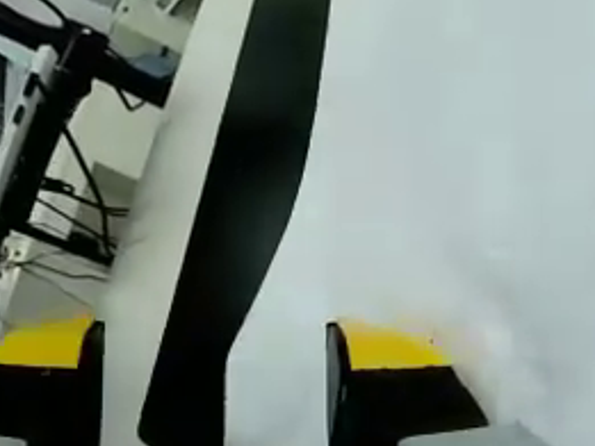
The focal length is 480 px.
- the surface at (x=158, y=164) z distance from camera: 15.9 inches
- the surface at (x=304, y=190) depth (from camera): 7.4 inches
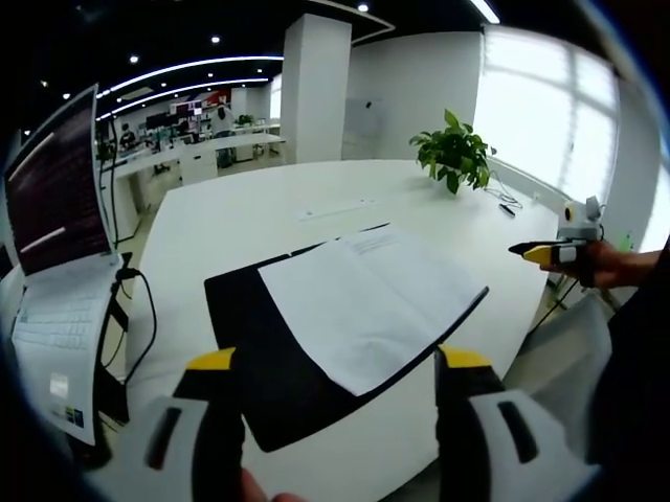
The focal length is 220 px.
- the surface at (x=180, y=196) z distance from camera: 28.6 inches
- the surface at (x=266, y=246) depth (from camera): 18.7 inches
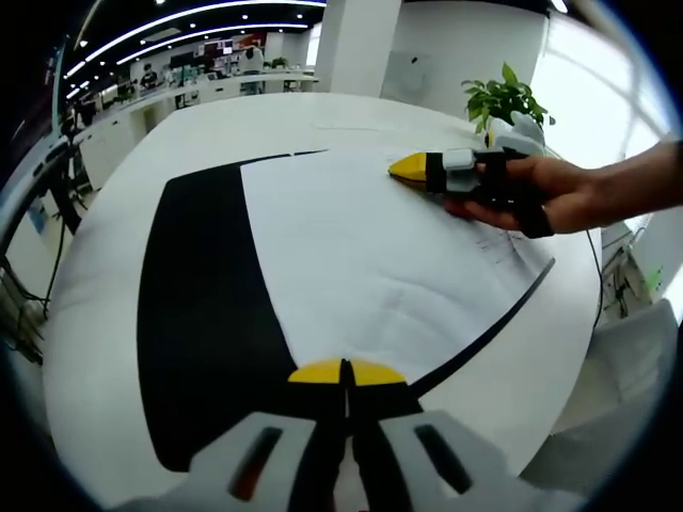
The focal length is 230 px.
- the surface at (x=242, y=236) z distance from camera: 7.0 inches
- the surface at (x=499, y=364) depth (from camera): 5.1 inches
